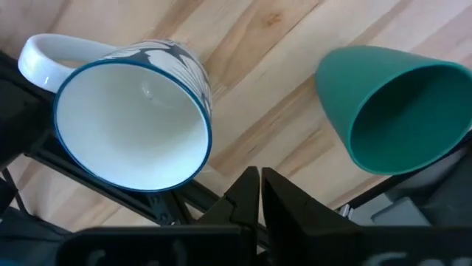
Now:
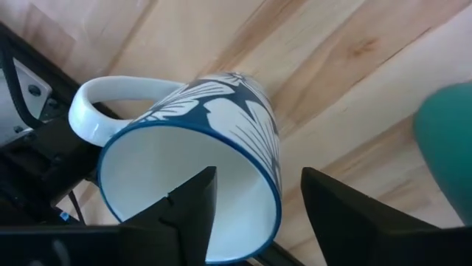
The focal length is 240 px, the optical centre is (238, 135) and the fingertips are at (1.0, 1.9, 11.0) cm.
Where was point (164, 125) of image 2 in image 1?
[113, 63]
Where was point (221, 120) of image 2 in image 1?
[160, 61]
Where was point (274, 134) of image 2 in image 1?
[205, 82]
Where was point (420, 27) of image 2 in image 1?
[311, 2]
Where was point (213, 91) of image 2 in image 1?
[152, 46]
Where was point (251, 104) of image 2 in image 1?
[184, 57]
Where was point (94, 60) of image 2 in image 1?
[27, 30]
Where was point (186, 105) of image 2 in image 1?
[130, 51]
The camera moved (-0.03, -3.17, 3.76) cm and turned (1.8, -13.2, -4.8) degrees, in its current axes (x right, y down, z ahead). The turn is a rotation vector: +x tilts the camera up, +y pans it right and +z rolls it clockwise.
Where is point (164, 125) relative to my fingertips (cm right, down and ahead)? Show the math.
In image 1: (113, 63)
Lens distortion: small
Corrected for the turn = (113, 63) rotated by (-1.8, 13.2, 4.8) degrees = (183, 70)
Parallax in y = 70 - 125 = -55 px
Pixels from centre = 70 - 135 = -65 px
Depth = (focal length · move down - pixels from centre · move ahead) / parallax = (240 · (-3.17) - (-65) · 3.76) / (-55) = (-760.8 - (-244.4)) / (-55) = -516.4 / (-55) = 9.4 cm
Right of the camera = (x - centre x) · depth / focal length = (164 - 238) · 9.4 / 240 = -2.9 cm
Down from the camera = (y - centre y) · depth / focal length = (125 - 135) · 9.4 / 240 = -0.4 cm
From the fingertips = (right, down, depth) - fingertips = (-2.9, -0.4, 9.4) - (1.0, 1.9, 11.0) = (-3.9, -2.3, -1.6) cm
Between the fingers? no
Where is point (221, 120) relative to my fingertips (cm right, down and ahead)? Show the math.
In image 1: (160, 61)
Lens distortion: small
Corrected for the turn = (160, 61) rotated by (-1.8, 13.2, 4.8) degrees = (224, 68)
Parallax in y = 68 - 120 = -52 px
Pixels from centre = 68 - 135 = -67 px
Depth = (focal length · move down - pixels from centre · move ahead) / parallax = (240 · (-3.17) - (-67) · 3.76) / (-52) = (-760.8 - (-251.92)) / (-52) = -508.88 / (-52) = 9.8 cm
Right of the camera = (x - centre x) · depth / focal length = (221 - 238) · 9.8 / 240 = -0.7 cm
Down from the camera = (y - centre y) · depth / focal length = (120 - 135) · 9.8 / 240 = -0.6 cm
From the fingertips = (right, down, depth) - fingertips = (-0.7, -0.6, 9.8) - (1.0, 1.9, 11.0) = (-1.7, -2.5, -1.2) cm
Between the fingers? no
